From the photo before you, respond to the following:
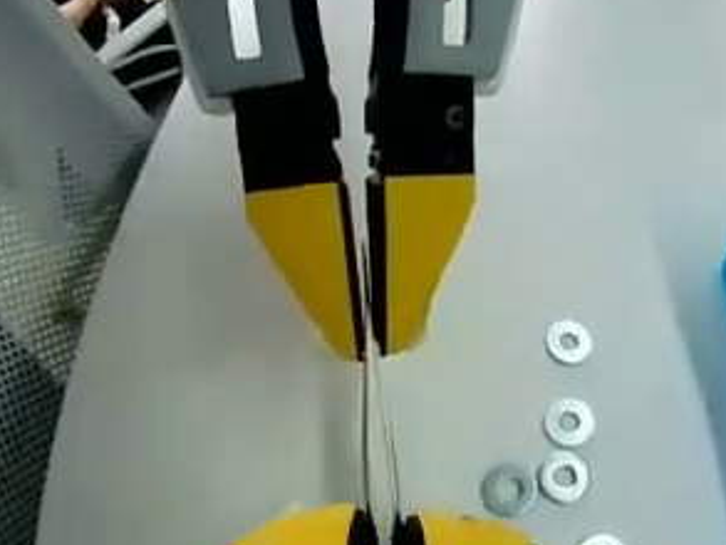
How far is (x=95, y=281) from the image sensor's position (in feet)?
0.671

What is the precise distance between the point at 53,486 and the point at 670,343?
20.9 centimetres

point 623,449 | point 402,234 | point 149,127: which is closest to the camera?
point 402,234

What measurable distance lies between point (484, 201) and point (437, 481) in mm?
109

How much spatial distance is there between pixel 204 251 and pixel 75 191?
7.5 centimetres

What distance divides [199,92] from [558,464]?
0.133 meters

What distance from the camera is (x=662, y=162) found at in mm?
211

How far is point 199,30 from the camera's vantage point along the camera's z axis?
0.097 metres

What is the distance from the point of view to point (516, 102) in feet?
0.781

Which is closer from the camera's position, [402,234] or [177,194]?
[402,234]

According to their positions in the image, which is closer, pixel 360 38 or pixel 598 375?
pixel 598 375

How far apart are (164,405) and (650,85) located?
286 mm

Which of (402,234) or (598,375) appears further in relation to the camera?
(598,375)

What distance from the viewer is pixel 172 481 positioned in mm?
138

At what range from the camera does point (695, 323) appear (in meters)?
0.160

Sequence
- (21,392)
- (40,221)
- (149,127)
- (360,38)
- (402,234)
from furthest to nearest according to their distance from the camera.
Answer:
(360,38) > (149,127) > (40,221) > (21,392) > (402,234)

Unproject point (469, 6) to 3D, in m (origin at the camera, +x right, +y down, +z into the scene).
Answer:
(0.022, -0.057, 0.100)

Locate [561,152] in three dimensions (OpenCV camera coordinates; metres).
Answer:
(0.087, -0.053, 0.216)

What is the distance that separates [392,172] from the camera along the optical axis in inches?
4.33

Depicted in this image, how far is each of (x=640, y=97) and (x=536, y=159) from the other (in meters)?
0.093

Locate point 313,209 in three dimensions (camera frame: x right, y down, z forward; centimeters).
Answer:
(-1.0, -1.3, 11.0)

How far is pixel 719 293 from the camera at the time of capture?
16.7cm

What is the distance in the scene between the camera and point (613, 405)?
145mm
